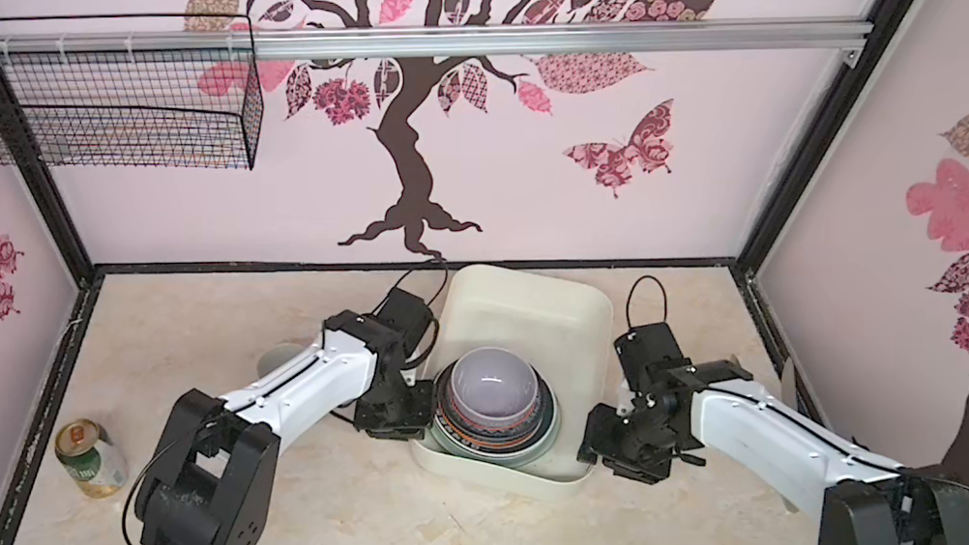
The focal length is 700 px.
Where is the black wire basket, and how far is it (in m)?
(53, 90), 0.953 m
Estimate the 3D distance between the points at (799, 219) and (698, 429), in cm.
68.6
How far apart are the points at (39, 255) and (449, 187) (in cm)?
67.8
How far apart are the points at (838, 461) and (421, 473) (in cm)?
55.3
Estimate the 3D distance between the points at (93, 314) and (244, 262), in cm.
27.1
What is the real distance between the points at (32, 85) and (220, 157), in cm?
29.9
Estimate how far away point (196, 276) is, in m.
1.231
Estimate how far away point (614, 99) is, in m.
1.048
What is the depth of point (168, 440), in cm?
56.5
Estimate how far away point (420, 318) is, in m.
0.823
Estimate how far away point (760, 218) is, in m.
1.203
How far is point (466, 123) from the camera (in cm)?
107.4
